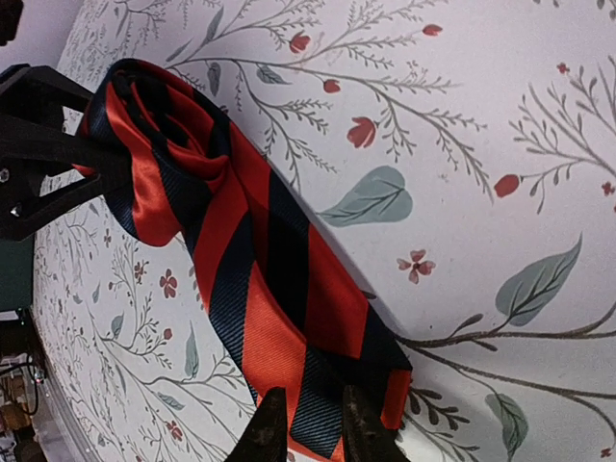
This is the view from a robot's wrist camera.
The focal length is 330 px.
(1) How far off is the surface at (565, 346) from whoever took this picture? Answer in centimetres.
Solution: Its depth is about 7.2 cm.
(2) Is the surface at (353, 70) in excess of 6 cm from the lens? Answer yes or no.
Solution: Yes.
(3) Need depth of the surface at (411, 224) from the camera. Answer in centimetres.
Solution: I'd say 10.1 cm.
